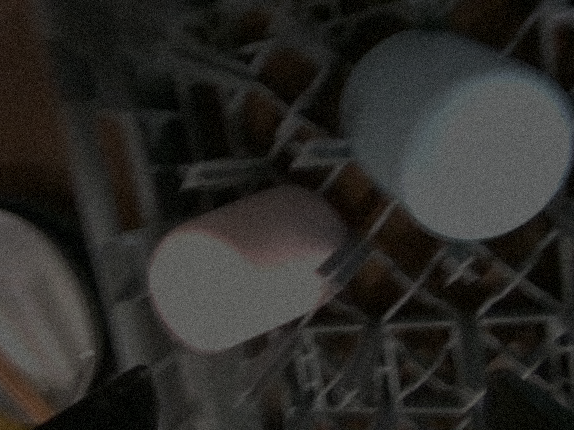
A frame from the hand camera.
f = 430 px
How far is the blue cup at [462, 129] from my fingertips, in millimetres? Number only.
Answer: 88
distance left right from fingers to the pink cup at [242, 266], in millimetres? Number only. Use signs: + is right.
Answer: -29
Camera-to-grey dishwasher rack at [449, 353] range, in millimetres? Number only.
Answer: 250
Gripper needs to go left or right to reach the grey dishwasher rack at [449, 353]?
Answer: right
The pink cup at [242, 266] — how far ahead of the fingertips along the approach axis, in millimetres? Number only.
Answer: 79
